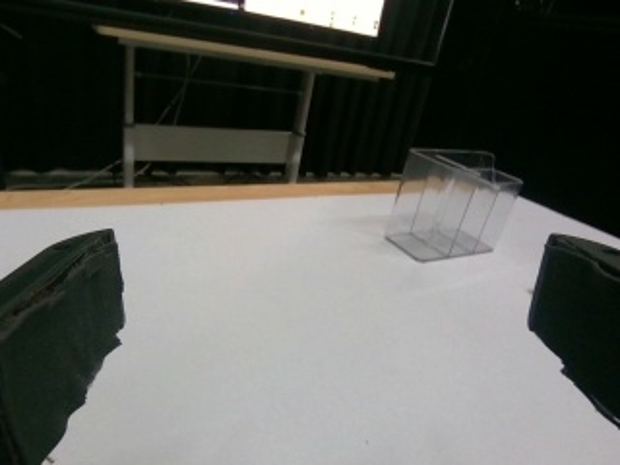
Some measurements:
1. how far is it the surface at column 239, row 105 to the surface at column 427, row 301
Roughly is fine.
My estimate is 1986 mm.
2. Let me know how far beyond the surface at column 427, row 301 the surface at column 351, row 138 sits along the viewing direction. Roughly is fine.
2350 mm farther.
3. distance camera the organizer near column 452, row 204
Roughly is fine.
The organizer near column 452, row 204 sits about 418 mm away.
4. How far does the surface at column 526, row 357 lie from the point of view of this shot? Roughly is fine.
The surface at column 526, row 357 sits about 322 mm away.
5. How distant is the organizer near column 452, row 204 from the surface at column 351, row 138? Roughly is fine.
That's roughly 2375 mm.
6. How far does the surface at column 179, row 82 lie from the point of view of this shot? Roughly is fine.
Its depth is about 1936 mm.
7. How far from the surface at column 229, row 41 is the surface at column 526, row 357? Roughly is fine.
~1065 mm
